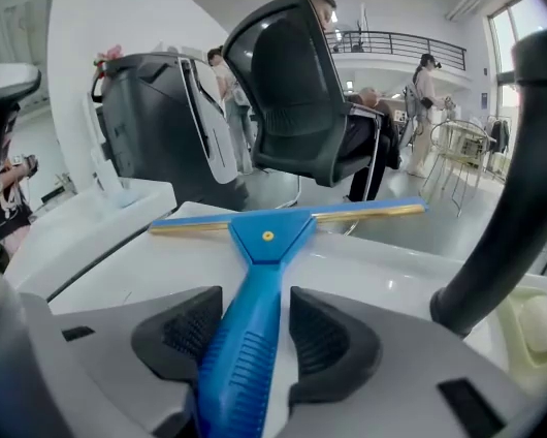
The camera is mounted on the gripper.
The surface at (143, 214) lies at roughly 24.6 cm from the camera.
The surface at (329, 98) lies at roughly 42.0 cm from the camera.
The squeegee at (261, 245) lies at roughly 12.5 cm from the camera.
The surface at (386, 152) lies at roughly 76.2 cm from the camera.
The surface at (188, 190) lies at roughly 76.9 cm from the camera.
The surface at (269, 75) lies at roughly 45.3 cm from the camera.
